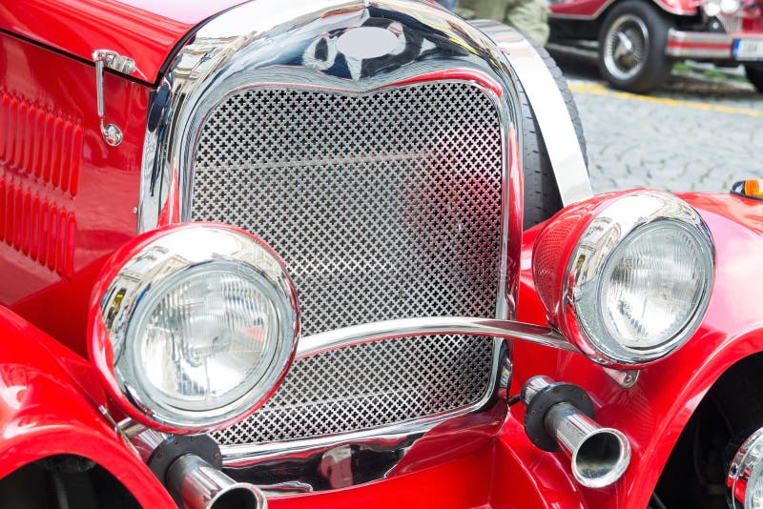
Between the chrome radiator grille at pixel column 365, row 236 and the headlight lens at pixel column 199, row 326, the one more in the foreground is the headlight lens.
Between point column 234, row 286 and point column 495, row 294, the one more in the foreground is point column 234, row 286.
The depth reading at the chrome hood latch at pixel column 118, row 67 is 1.9 m.
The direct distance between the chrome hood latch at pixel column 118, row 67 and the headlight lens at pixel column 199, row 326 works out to 0.4 m.
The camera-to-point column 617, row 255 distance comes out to 1.8 m.
